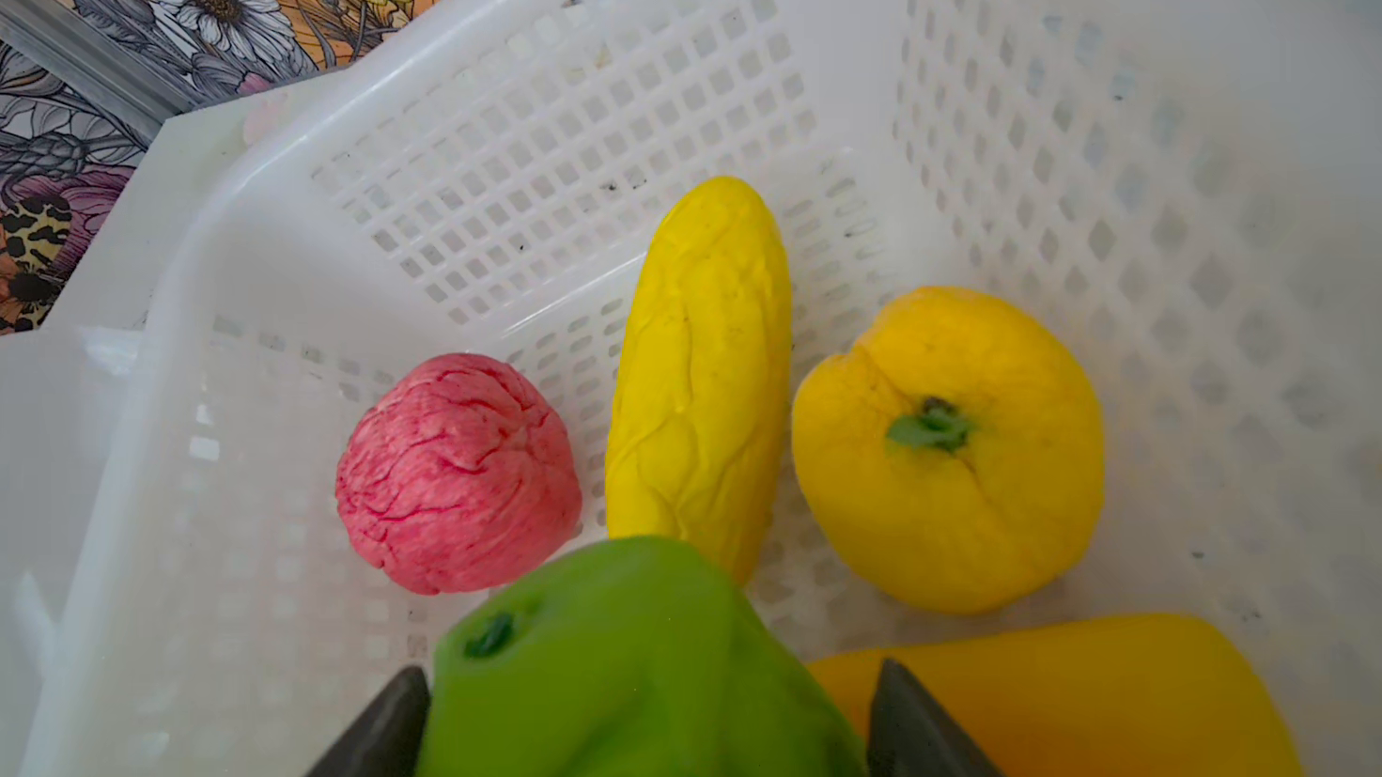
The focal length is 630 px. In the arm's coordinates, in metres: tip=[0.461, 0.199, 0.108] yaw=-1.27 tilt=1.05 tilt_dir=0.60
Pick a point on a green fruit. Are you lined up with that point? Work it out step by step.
Green fruit: pixel (625, 718)
Spot straight below the gripper: (643, 701)
Offset right in the image ≈ 0.011 m, after correcting for the viewing angle (in raw pixels, the point is left of the landing spot)
Offset up in the image ≈ -0.002 m
Image right, in the arm's axes = (cos(yaw), sin(yaw)) = (cos(-1.27), sin(-1.27)) = (0.296, -0.955)
Image up, in the arm's axes = (-sin(yaw), cos(yaw)) = (0.955, 0.296)
Move = offset right × image right + offset up × image up = 0.011 × (0.296, -0.955) + (-0.002) × (0.955, 0.296) = (0.001, -0.011) m
New position = tip + move = (0.461, 0.199) + (0.001, -0.011) = (0.462, 0.188) m
Length of the move = √(0.001² + (-0.011)²) = 0.011 m
Lined up (within 0.02 m)? 0.011 < 0.02, so yes
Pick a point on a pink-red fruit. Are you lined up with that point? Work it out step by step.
Pink-red fruit: pixel (458, 473)
Spot straight below the gripper: (643, 701)
Offset right in the image ≈ -0.075 m
Offset up in the image ≈ 0.053 m
Image right, in the arm's axes = (cos(yaw), sin(yaw)) = (cos(-1.27), sin(-1.27)) = (0.296, -0.955)
Image up, in the arm's axes = (-sin(yaw), cos(yaw)) = (0.955, 0.296)
Move = offset right × image right + offset up × image up = -0.075 × (0.296, -0.955) + 0.053 × (0.955, 0.296) = (0.028, 0.087) m
New position = tip + move = (0.461, 0.199) + (0.028, 0.087) = (0.489, 0.286) m
Length of the move = √(0.028² + 0.087²) = 0.091 m
Lined up (within 0.02 m)? 0.091 ≥ 0.02, so no
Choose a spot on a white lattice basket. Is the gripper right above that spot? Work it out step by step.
White lattice basket: pixel (597, 133)
Spot straight below the gripper: (643, 701)
Offset right in the image ≈ -0.043 m
Offset up in the image ≈ 0.173 m
Image right, in the arm's axes = (cos(yaw), sin(yaw)) = (cos(-1.27), sin(-1.27)) = (0.296, -0.955)
Image up, in the arm's axes = (-sin(yaw), cos(yaw)) = (0.955, 0.296)
Move = offset right × image right + offset up × image up = -0.043 × (0.296, -0.955) + 0.173 × (0.955, 0.296) = (0.152, 0.092) m
New position = tip + move = (0.461, 0.199) + (0.152, 0.092) = (0.613, 0.291) m
Length of the move = √(0.152² + 0.092²) = 0.178 m
Lined up (within 0.02 m)? 0.178 ≥ 0.02, so no
